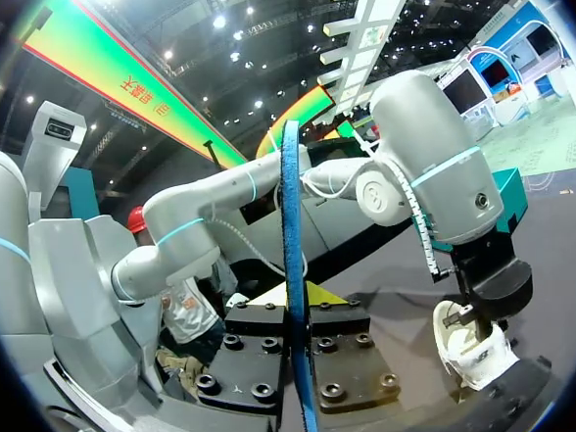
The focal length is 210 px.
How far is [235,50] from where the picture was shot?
400.7 centimetres

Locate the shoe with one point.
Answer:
[474, 350]

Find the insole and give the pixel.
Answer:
[294, 256]

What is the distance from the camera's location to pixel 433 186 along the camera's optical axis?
15.9 centimetres

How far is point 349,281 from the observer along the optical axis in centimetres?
83.5

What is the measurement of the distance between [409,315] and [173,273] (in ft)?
1.831

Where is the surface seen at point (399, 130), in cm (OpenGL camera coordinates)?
(11.1, 8.5, -17.4)

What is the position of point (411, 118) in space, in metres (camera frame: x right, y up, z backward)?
(0.118, 0.093, -0.156)

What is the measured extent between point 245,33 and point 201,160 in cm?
413.2

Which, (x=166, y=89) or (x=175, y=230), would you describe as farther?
(x=166, y=89)

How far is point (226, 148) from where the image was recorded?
6720mm

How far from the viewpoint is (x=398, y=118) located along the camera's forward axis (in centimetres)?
16.8

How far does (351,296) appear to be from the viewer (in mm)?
704

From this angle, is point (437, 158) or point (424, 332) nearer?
point (437, 158)

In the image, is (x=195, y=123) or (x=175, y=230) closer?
(x=175, y=230)

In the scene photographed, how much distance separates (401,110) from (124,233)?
2.325ft

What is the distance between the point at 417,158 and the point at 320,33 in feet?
22.215

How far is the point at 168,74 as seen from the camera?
3.728 m

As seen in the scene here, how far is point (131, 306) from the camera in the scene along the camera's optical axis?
38.9 cm
